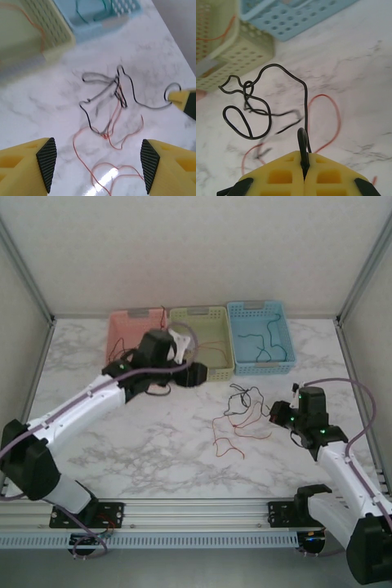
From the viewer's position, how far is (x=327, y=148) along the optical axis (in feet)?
0.65

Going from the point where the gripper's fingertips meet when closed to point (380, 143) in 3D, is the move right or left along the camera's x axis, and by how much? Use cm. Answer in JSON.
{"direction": "right", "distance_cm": 8.7}

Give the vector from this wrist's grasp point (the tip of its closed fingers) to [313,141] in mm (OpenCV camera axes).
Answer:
(20, 21, 118)

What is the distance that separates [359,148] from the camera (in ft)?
0.58

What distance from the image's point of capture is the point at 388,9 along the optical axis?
0.625ft

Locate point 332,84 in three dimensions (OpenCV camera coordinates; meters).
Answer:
(0.052, -0.018, 0.213)

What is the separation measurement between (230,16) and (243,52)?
21.8cm

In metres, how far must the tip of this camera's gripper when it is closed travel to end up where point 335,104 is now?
0.12

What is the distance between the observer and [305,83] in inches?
9.39

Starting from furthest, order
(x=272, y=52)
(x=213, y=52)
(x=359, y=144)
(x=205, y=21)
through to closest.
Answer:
1. (x=205, y=21)
2. (x=272, y=52)
3. (x=213, y=52)
4. (x=359, y=144)

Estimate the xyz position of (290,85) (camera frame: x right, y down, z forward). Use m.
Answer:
(-0.005, -0.020, 0.254)

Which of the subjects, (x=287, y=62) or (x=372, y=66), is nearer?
(x=372, y=66)

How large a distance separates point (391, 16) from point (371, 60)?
0.193 ft

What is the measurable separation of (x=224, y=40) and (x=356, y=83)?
340 mm

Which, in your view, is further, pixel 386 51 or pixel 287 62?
pixel 287 62

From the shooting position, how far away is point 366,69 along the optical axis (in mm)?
191

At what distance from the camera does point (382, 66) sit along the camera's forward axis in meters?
0.18

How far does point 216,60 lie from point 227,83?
0.360 ft

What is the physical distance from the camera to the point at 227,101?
0.34 metres

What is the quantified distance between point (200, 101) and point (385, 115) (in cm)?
40.5

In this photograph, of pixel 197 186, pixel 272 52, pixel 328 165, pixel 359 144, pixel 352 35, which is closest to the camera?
pixel 328 165

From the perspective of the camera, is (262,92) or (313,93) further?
(262,92)

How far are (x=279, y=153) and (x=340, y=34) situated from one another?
19.1 cm

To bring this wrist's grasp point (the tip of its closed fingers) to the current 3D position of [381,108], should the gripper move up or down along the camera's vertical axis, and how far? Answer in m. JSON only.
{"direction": "up", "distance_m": 0.025}

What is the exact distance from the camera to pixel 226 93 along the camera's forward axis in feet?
1.15

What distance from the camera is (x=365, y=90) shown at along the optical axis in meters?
0.19

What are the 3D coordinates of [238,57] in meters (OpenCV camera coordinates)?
(-0.088, -0.065, 0.264)
